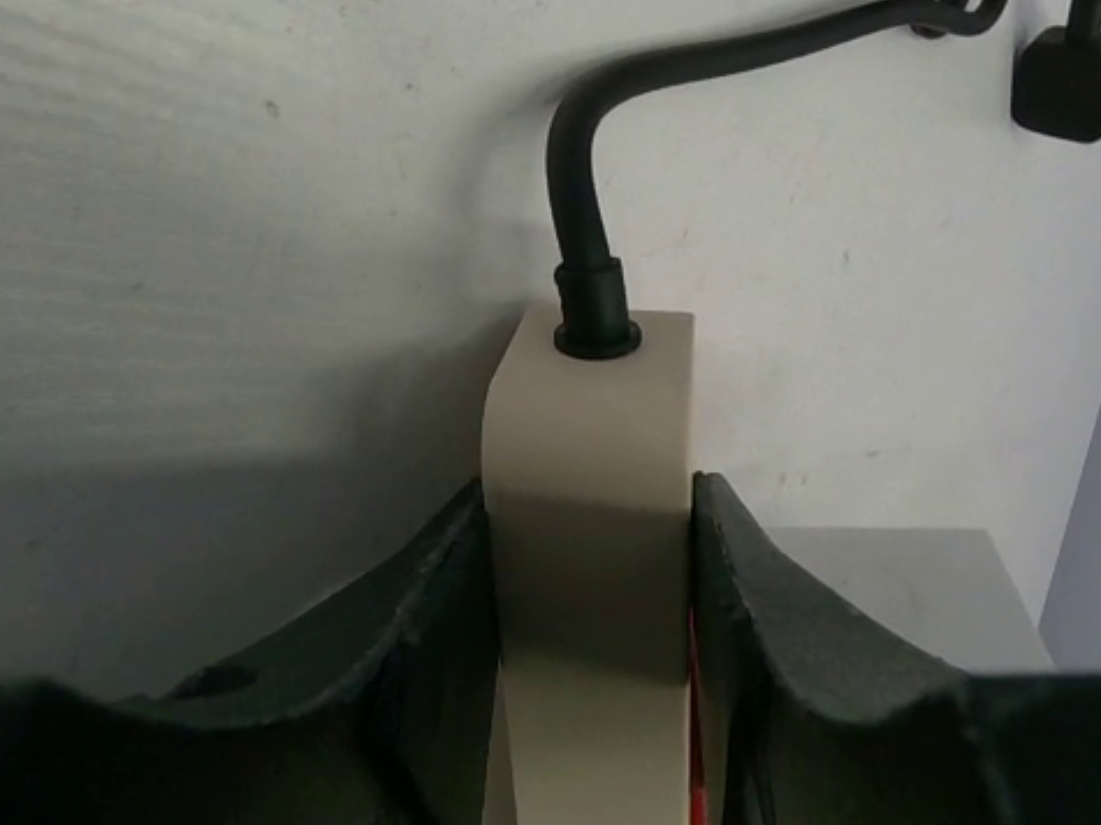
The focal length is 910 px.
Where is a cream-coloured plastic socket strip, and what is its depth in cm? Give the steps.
Position in the image: (587, 460)
Edges: (499, 596), (687, 596)
Span in the image = 687 - 499 = 188 px
True span ≈ 2.6 cm
Depth = focal length * true span / span in the image = 910 * 2.6 / 188 = 12.6 cm
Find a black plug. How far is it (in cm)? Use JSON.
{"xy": [1072, 70], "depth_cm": 31.5}
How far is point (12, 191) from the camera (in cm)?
9.3
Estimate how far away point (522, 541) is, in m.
0.12
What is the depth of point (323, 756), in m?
0.06
